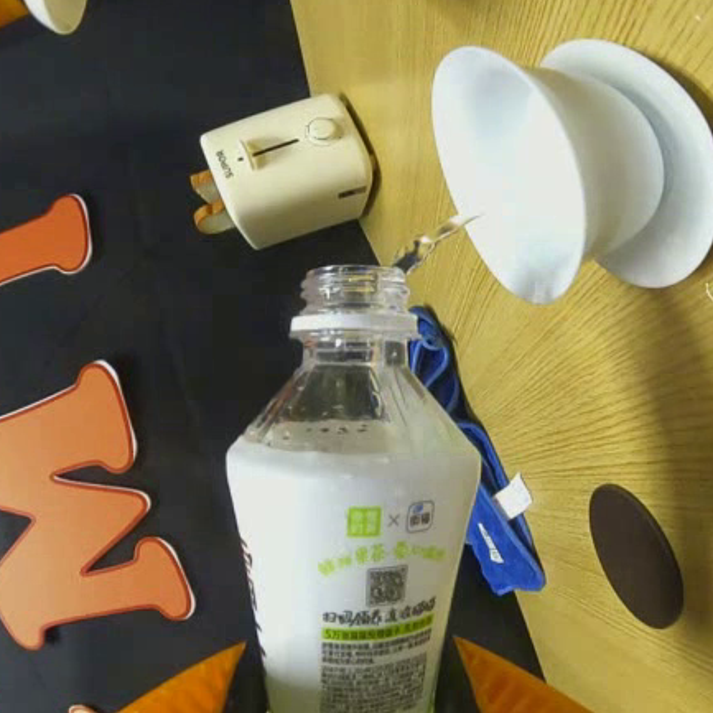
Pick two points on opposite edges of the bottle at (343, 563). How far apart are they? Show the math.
Actual size ~ 4.5 cm
Edge pixels: (250, 574), (461, 550)
Size in pixels = sqrt((461 - 250)**2 + (574 - 550)**2) = 212 px
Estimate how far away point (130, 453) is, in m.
0.59
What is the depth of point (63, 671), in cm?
57.6
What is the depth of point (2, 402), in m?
0.60
